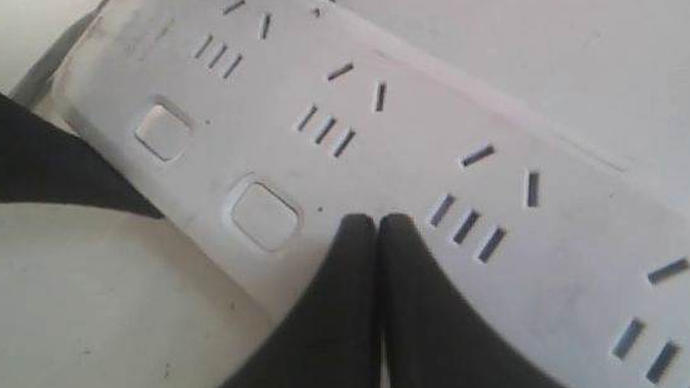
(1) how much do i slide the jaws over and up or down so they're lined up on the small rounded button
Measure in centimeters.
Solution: Left by 2.1 cm / up by 0.8 cm.
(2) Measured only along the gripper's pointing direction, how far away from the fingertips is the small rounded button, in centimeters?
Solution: 1.4 cm.
